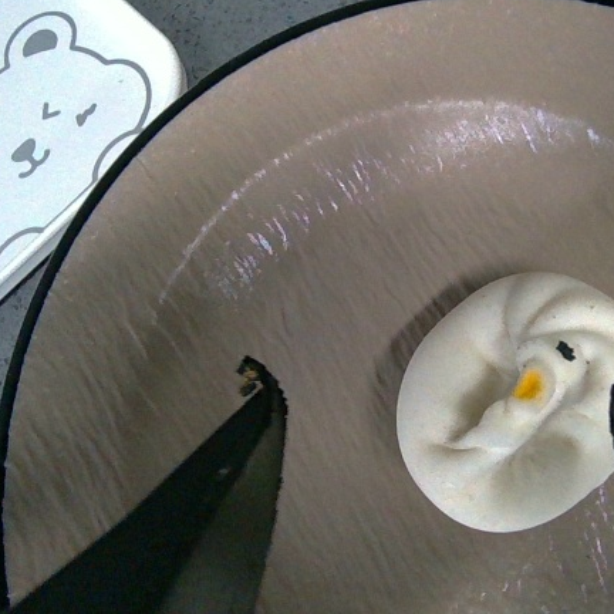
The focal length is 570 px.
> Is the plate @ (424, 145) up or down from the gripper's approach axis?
up
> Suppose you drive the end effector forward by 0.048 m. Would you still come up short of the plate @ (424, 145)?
yep
